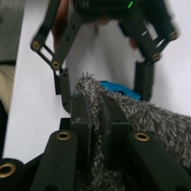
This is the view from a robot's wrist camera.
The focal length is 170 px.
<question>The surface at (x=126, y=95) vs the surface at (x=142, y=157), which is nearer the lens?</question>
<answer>the surface at (x=142, y=157)</answer>
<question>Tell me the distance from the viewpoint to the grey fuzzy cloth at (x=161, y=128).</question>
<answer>93 millimeters</answer>
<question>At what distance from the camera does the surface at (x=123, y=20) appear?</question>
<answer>146 millimeters</answer>
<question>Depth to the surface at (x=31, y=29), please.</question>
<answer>227 millimeters</answer>
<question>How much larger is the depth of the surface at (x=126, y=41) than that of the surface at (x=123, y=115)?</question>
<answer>151 millimeters</answer>
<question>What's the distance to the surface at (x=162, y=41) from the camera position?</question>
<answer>164 millimeters</answer>
